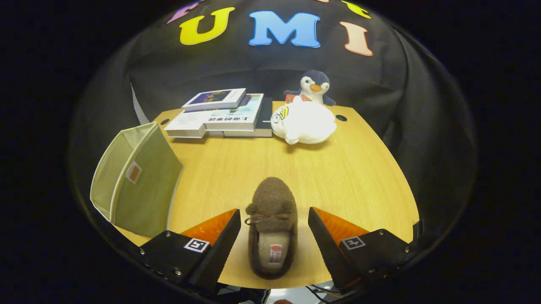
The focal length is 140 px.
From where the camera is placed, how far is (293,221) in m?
0.197

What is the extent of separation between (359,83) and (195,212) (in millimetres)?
905

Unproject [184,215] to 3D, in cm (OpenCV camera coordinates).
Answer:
(-21.5, 15.9, 25.4)

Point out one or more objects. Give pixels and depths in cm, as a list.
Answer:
- wooden bench (346, 177): 32.8 cm

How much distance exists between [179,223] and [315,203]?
0.325 metres

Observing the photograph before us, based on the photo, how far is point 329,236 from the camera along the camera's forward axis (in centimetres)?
8.4

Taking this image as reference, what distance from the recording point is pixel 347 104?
0.636 m

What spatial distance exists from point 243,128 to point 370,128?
512mm

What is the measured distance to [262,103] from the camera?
0.532m

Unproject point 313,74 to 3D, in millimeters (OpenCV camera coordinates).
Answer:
(131, -314, 371)

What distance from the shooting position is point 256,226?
0.634 feet

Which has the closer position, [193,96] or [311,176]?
[311,176]

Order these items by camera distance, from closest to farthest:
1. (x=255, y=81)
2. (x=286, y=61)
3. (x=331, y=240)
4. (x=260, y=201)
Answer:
(x=331, y=240)
(x=260, y=201)
(x=286, y=61)
(x=255, y=81)

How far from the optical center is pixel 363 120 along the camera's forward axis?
0.530m

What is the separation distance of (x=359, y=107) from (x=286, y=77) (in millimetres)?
439

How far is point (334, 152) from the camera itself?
389 mm

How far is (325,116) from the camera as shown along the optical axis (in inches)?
14.14

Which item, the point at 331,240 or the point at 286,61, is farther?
the point at 286,61
